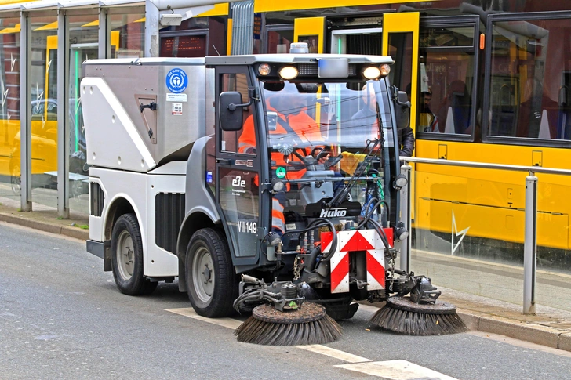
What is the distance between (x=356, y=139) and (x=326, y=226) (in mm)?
855

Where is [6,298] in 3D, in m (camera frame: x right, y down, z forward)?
(-2.73, 1.07, 9.19)

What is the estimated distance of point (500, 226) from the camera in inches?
339

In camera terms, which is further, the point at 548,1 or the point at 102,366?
the point at 548,1

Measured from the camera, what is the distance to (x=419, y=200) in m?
9.50

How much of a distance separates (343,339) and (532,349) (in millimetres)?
1499

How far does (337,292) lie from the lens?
25.1ft

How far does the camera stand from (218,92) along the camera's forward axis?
26.9 feet

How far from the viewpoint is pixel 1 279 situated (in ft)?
33.9

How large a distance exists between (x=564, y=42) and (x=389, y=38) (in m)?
2.56

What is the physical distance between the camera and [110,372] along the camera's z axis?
6496 millimetres

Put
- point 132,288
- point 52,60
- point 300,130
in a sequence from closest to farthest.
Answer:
point 300,130 → point 132,288 → point 52,60

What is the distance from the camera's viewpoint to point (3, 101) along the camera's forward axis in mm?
17391

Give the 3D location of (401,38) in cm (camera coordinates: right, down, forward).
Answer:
(146, -190, 1173)

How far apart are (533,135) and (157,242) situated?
14.0ft

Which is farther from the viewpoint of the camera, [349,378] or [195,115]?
[195,115]

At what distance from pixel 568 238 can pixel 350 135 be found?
6.76 ft

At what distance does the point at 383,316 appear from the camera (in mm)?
7887

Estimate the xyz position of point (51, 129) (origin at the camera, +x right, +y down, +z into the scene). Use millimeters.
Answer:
(-3910, -1009, 15688)

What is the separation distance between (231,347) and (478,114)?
499 centimetres

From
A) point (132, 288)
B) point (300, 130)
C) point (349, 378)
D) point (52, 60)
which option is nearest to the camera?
point (349, 378)

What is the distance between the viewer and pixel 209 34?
14945 millimetres

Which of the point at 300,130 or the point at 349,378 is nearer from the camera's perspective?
the point at 349,378
